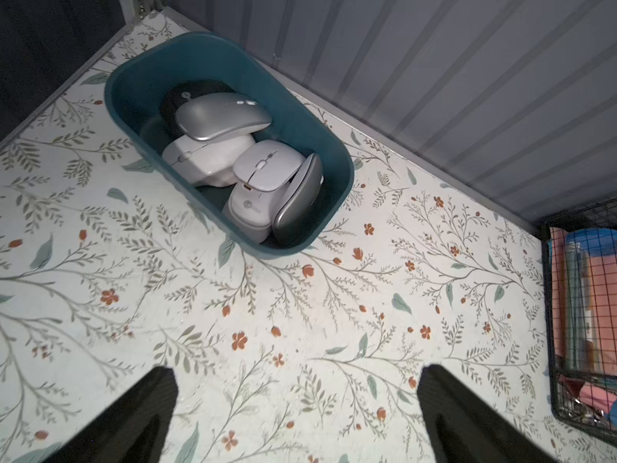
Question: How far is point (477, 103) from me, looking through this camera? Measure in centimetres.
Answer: Somewhere near 37 centimeters.

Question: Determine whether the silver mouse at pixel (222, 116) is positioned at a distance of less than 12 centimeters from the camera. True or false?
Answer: False

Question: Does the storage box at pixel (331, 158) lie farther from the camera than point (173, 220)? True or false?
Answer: True

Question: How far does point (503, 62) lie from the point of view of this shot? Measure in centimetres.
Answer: About 32 centimeters.

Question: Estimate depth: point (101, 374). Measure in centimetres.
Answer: Point (101, 374) sits about 21 centimeters away.

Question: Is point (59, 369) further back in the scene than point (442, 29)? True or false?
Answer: False

